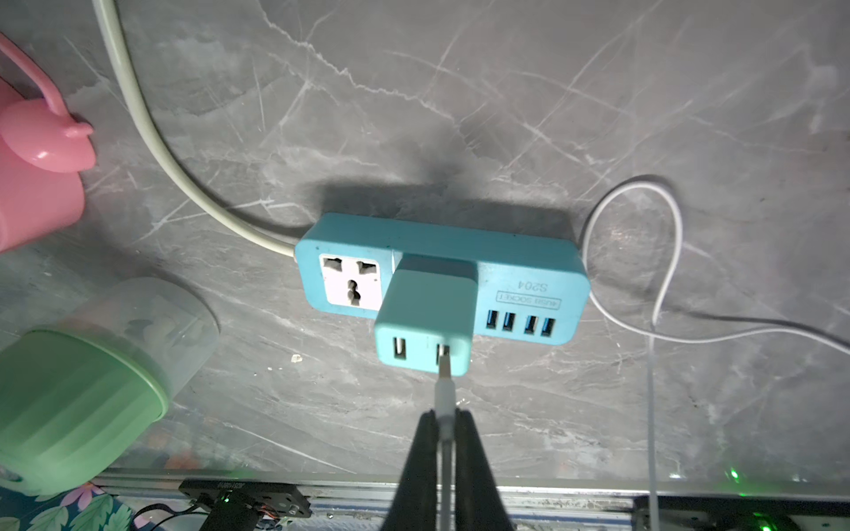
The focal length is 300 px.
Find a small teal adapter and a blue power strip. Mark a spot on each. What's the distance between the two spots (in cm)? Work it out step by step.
Small teal adapter: pixel (408, 270), depth ≈ 14.3 cm
Blue power strip: pixel (532, 279), depth ≈ 15.1 cm
Difference across the image ≈ 6.2 cm
Depth difference = 15.1 - 14.3 = 0.8 cm
Total distance = √(difference across the image² + depth difference²) = √(6.2² + 0.8²) = 6.3 cm
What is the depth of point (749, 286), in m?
0.17
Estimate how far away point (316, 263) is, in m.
0.17
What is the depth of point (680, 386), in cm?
21.8
